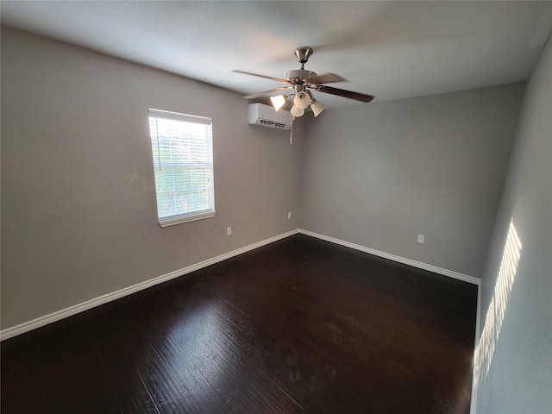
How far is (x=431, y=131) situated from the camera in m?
2.95

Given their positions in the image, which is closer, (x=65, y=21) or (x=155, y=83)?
(x=65, y=21)

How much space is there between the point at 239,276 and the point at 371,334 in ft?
5.23

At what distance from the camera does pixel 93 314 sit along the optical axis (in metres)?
2.13

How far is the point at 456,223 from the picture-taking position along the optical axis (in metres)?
2.92

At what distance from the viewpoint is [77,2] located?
52.1 inches

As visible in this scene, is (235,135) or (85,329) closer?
(85,329)

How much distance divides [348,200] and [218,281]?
8.01ft

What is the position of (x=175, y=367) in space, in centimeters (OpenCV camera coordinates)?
(-73, 116, 164)

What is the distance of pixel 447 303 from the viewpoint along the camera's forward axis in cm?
248

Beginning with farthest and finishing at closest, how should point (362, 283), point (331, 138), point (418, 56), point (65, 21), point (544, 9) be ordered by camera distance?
point (331, 138), point (362, 283), point (418, 56), point (65, 21), point (544, 9)

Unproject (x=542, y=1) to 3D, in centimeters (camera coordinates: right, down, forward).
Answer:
(138, -107, 118)

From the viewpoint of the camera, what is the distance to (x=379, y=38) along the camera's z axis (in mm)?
1604

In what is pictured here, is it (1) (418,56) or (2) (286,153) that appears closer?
(1) (418,56)

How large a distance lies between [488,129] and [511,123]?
0.18 m

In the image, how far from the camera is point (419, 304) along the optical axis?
8.07ft

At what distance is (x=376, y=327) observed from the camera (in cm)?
210

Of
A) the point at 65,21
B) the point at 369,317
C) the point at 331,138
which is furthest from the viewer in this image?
the point at 331,138

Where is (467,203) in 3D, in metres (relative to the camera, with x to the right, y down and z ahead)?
(2.38, -0.05, 2.81)

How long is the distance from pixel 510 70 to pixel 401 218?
76.1 inches

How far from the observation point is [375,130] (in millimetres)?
3414

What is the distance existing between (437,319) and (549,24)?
238cm

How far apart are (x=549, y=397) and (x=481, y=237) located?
9.33 feet
